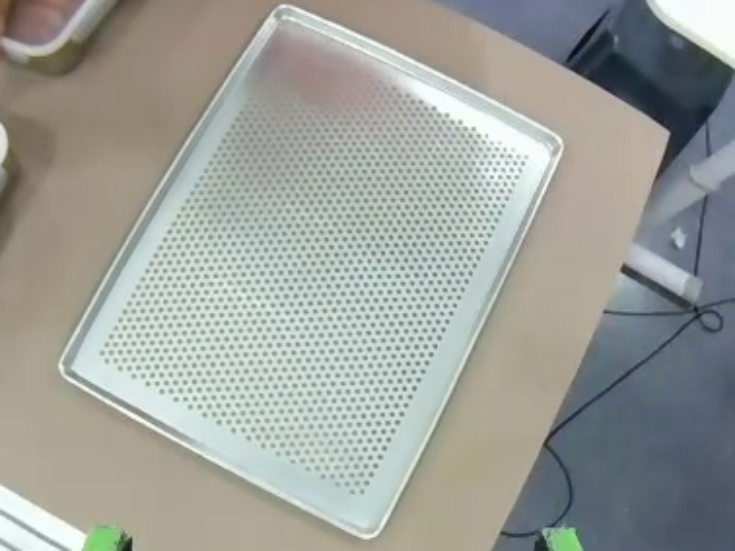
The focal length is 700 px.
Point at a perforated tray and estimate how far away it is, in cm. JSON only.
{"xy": [290, 304], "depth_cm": 60.2}
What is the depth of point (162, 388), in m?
0.587
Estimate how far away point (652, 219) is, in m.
1.249
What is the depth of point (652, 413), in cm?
151.0
